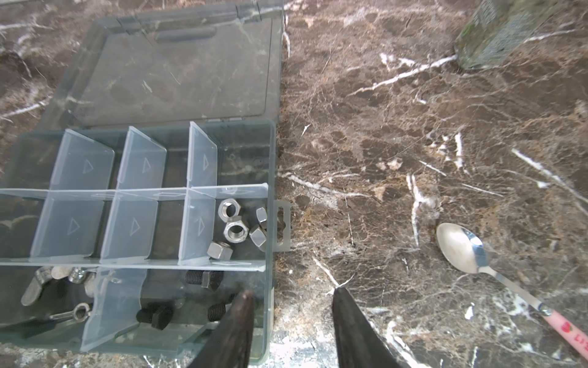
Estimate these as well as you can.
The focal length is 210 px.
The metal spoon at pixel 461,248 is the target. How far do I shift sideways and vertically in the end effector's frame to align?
To line the gripper up with the metal spoon at pixel 461,248 in its own frame, it should move 15.8 cm to the right and 5.2 cm down.
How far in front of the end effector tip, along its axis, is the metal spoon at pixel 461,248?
Along the gripper's pointing direction, the metal spoon at pixel 461,248 lies ahead of the fingertips by 8.3 cm.
